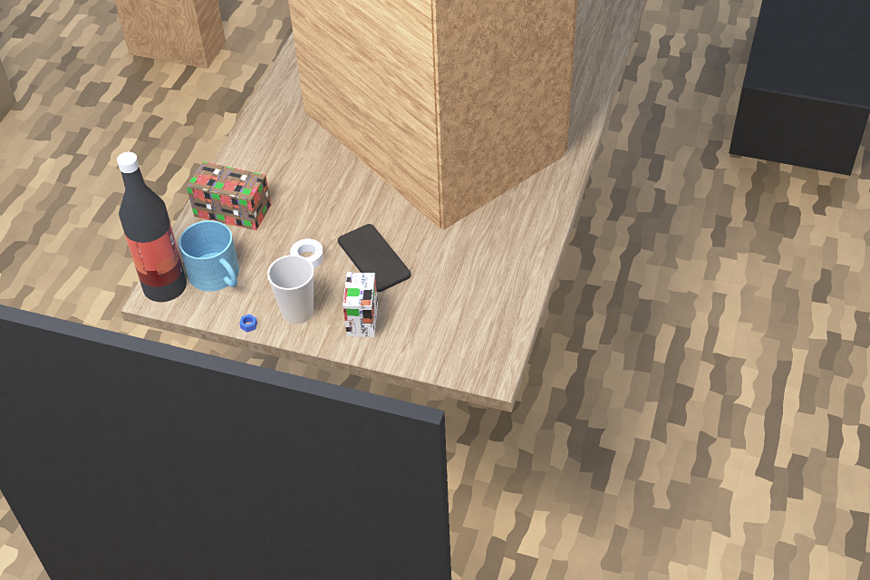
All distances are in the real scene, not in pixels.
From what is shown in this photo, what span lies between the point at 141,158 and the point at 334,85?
1.23 m

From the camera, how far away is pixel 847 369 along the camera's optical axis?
280.4cm

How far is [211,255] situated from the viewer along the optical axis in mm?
2191

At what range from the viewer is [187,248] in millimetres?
2145

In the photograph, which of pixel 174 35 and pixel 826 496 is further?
pixel 174 35

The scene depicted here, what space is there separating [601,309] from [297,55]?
3.338 ft

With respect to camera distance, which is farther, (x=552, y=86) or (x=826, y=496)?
(x=826, y=496)

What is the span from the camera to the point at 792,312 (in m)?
2.92

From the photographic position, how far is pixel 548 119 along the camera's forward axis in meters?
2.23

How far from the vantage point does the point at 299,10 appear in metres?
2.23

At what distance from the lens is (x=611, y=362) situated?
2836 millimetres

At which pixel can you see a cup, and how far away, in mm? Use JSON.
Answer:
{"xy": [293, 287], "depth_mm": 2097}

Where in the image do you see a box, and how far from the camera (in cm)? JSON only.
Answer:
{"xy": [360, 304], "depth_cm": 200.3}

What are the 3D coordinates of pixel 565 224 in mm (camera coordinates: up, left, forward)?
(118, -233, 2219)

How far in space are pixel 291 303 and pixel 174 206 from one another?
1.28m

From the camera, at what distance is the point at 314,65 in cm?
229.2

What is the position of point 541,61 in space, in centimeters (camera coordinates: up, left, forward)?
(38.9, -18.1, 210.8)

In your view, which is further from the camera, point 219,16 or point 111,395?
point 219,16

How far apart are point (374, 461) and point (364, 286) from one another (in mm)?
587
